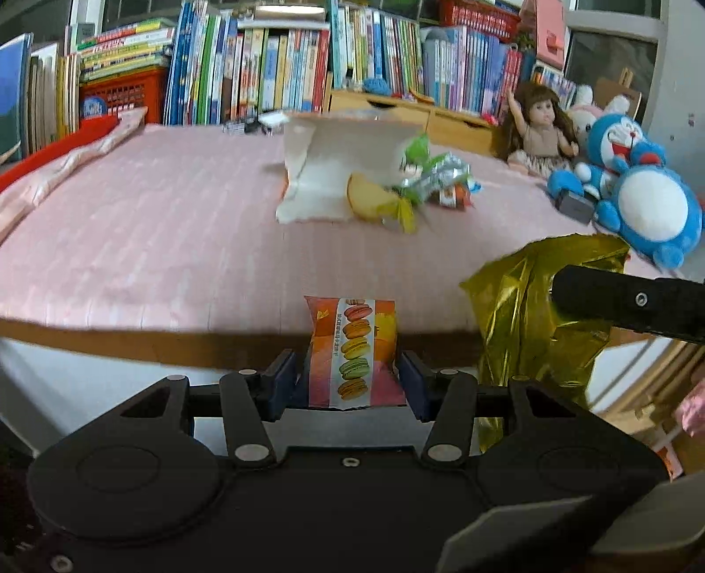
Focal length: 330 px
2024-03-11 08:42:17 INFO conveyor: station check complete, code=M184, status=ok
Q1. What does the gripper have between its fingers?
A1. It has a small orange and pink snack packet with pictures of macarons on it.

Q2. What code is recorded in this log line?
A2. M184

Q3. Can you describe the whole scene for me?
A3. A black gripper is in front of a table covered with a pale pink cloth, with an open white box and some wrapped items on top. Rows of books line the back, and a doll and blue and white plush toys sit on the right. A shiny gold wrapper hangs near the front edge of the table.

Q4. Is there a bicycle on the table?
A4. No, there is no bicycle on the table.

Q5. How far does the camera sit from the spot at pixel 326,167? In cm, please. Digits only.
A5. 34

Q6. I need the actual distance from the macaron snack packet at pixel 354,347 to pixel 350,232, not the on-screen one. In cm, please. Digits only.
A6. 17

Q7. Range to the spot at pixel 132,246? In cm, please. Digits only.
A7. 23

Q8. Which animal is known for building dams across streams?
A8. The beaver

